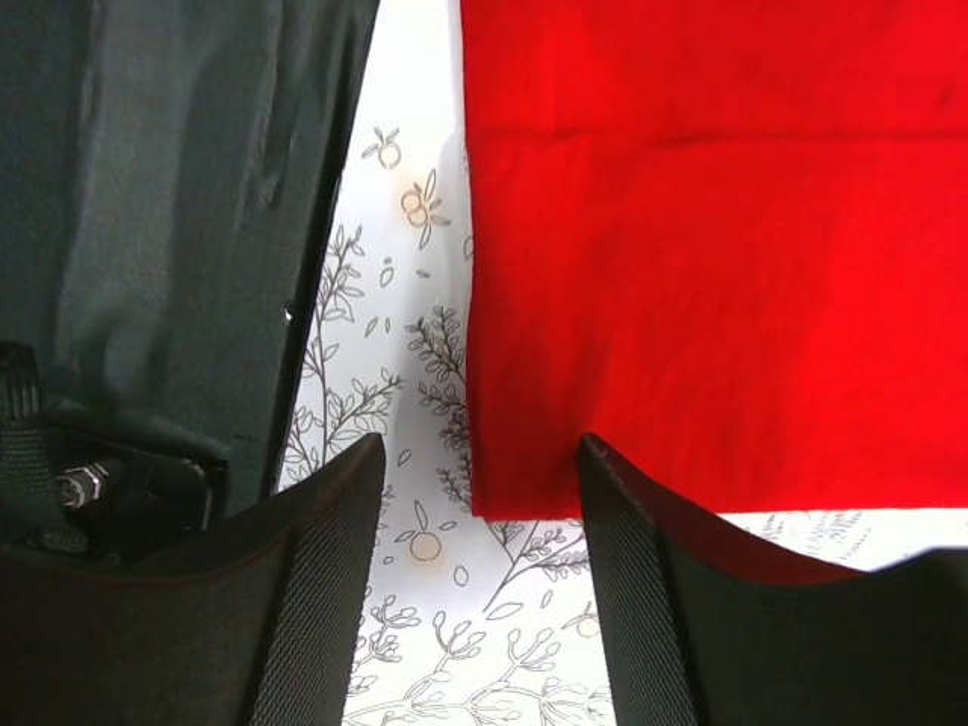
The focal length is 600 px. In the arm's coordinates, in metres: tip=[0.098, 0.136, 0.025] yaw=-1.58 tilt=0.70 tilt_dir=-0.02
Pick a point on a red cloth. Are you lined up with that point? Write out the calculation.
Red cloth: at (720, 188)
Going straight down, the gripper lands at: (479, 434)
Error right in the image ~ 0.061 m
Error up in the image ~ 0.065 m
Image right, in the arm's axes = (cos(yaw), sin(yaw)) = (cos(-1.58), sin(-1.58)) = (-0.009, -1.000)
Image up, in the arm's axes = (-sin(yaw), cos(yaw)) = (1.000, -0.009)
Move = error right * image right + error up * image up = 0.061 * (-0.009, -1.000) + 0.065 * (1.000, -0.009) = (0.064, -0.062) m
Target = tip + move = (0.098, 0.136) + (0.064, -0.062) = (0.162, 0.074) m
Distance to move = sqrt(0.064**2 + (-0.062)**2) = 0.089 m
Lined up (within 0.02 m)? 0.089 >= 0.02, so no
